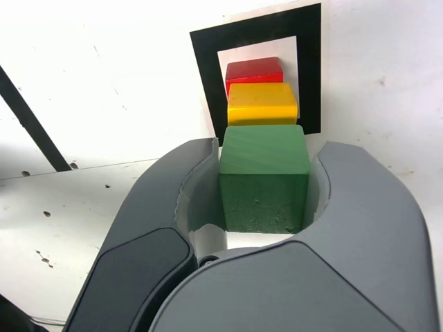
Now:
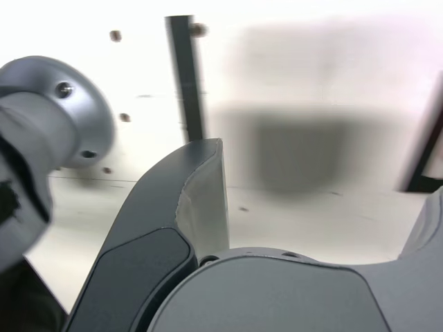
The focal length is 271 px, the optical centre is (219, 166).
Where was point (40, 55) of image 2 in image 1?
out of view
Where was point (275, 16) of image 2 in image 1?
[34, 11]
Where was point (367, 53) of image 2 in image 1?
[121, 28]
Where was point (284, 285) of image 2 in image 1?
on the gripper
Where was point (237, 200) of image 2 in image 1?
[99, 179]
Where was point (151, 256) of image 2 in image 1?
on the gripper
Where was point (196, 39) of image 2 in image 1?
out of view
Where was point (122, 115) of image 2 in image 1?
out of view
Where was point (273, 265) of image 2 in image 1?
on the gripper
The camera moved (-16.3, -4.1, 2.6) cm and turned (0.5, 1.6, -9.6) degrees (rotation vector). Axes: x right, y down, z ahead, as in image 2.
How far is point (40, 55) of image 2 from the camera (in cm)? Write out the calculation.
Same point in image 1: out of view, so can't triangulate
Depth ≈ 21.9 cm
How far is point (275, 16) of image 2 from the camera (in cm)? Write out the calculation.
Same point in image 1: (34, 11)
Lens distortion: small
Without the rotation = (34, 11) rotated by (-0.5, -1.6, 9.6) degrees = (53, -18)
Disparity in x = 53 - 275 = -222 px
Pixels from centre = 53 - 219 = -166 px
Depth = (focal length × move right - pixels from centre × move ahead) / disparity = (271 × (-16.3) - (-166) × 2.6) / (-222) = (-4417.3 - (-431.6)) / (-222) = -3985.7 / (-222) = 18.0 cm
